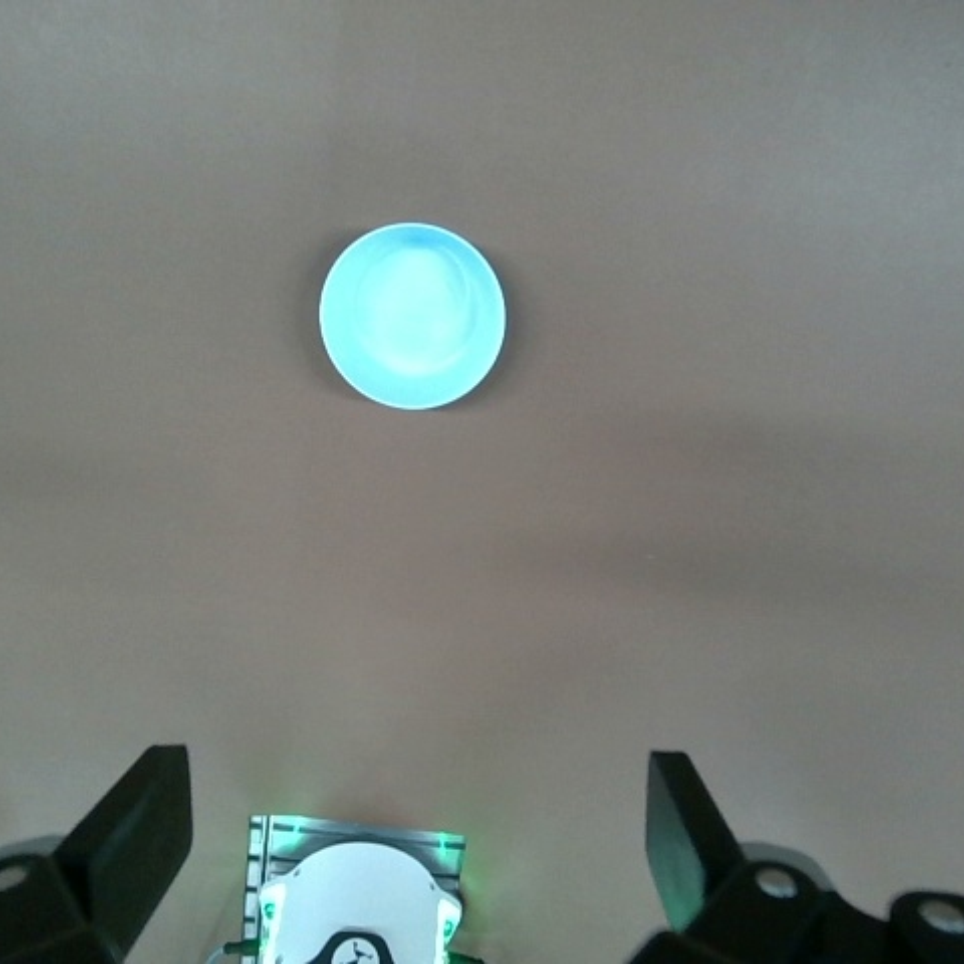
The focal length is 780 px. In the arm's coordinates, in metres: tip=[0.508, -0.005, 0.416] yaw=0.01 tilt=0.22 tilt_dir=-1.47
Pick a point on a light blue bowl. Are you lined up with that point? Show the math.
Light blue bowl: at (412, 300)
Going straight down, the gripper lands at: (442, 385)
Gap right in the picture ≈ -0.019 m
Gap up in the picture ≈ 0.055 m
Picture right, in the arm's axes = (cos(yaw), sin(yaw)) = (cos(0.01), sin(0.01)) = (1.000, 0.010)
Picture up, in the arm's axes = (-sin(yaw), cos(yaw)) = (-0.010, 1.000)
Move = gap right × picture right + gap up × picture up = -0.019 × (1.000, 0.010) + 0.055 × (-0.010, 1.000) = (-0.020, 0.055) m
New position = tip + move = (0.508, -0.005) + (-0.020, 0.055) = (0.488, 0.050) m
Distance to move = √((-0.020)² + 0.055²) = 0.059 m
Lined up (within 0.02 m)? 0.059 ≥ 0.02, so no
